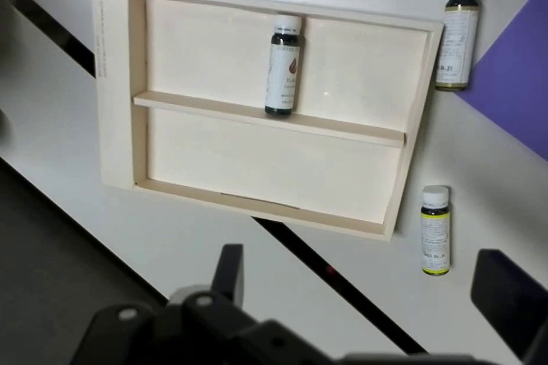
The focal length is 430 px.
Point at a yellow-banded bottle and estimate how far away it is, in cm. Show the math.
Pixel: (436, 240)
Endpoints: (435, 185), (436, 275)
Size in the image = sqrt((436 - 435)^2 + (275 - 185)^2) = 90 px
True size ≈ 8.1 cm
Distance from the camera = focal length * true size / size in the image = 430 * 8.1 / 90 = 38.7 cm
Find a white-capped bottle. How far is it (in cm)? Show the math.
Pixel: (282, 73)
Endpoints: (268, 64), (298, 66)
Size in the image = sqrt((298 - 268)^2 + (66 - 64)^2) = 30 px
True size ≈ 2.4 cm
Distance from the camera = focal length * true size / size in the image = 430 * 2.4 / 30 = 34.4 cm
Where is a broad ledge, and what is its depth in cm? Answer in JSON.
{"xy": [113, 117], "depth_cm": 40.1}
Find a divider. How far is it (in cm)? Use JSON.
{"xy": [220, 108], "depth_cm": 38.5}
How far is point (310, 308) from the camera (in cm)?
45.7
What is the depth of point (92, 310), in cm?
47.7
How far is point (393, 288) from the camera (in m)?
0.428
